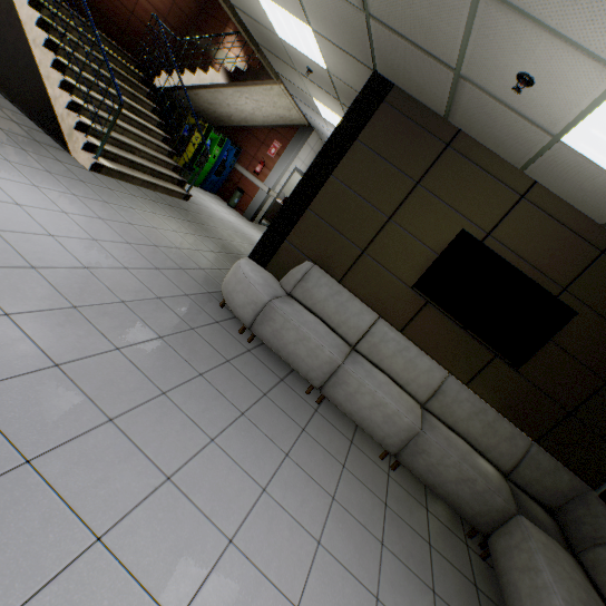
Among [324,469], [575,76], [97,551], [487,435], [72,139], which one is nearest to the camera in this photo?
[97,551]

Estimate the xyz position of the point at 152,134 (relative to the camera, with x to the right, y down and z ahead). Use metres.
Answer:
(-3.22, -3.57, 7.68)

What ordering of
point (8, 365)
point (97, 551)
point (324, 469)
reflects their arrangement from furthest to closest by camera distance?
point (324, 469) > point (8, 365) > point (97, 551)

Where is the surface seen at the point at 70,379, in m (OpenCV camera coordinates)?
(-1.45, 0.48, 2.16)

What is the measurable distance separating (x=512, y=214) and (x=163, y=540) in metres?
4.43

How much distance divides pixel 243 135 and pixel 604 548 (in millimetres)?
11794

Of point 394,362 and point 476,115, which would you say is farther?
point 394,362

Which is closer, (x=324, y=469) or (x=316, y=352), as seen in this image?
(x=324, y=469)

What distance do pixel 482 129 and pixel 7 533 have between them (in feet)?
15.5

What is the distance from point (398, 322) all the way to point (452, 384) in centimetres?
97

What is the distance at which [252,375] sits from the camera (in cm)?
360

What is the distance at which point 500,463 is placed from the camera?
406 cm

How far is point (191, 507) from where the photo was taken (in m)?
1.96

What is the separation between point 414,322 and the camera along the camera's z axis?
4.46 m

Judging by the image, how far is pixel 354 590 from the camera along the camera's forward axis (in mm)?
2195

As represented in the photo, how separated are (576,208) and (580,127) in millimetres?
1489

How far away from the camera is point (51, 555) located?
1.39m

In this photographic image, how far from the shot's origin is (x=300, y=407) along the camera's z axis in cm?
369

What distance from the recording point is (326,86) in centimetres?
616

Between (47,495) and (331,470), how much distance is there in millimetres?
2194

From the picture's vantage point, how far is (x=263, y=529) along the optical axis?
7.03 ft

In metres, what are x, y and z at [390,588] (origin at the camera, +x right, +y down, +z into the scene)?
(0.61, 1.99, 2.40)

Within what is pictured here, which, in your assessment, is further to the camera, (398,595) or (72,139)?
(72,139)
